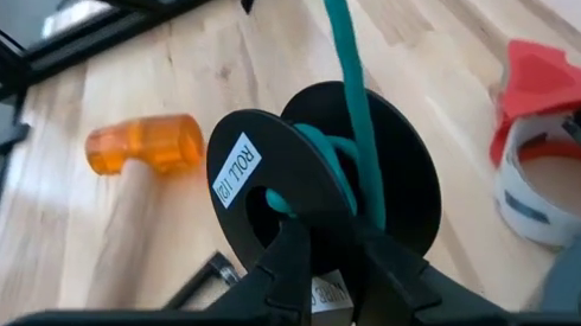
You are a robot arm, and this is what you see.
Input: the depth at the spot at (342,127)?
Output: approximately 11.3 centimeters
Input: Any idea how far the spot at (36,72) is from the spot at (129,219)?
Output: approximately 26.6 centimeters
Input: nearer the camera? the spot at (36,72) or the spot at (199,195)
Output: the spot at (199,195)
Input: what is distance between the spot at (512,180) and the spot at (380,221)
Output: approximately 13.8 centimeters
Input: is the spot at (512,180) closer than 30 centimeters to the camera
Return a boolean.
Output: true
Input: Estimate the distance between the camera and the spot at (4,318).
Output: approximately 29.0 centimeters
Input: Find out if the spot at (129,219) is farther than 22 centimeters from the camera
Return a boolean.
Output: true
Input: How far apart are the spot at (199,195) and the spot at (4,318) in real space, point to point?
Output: approximately 18.0 centimeters
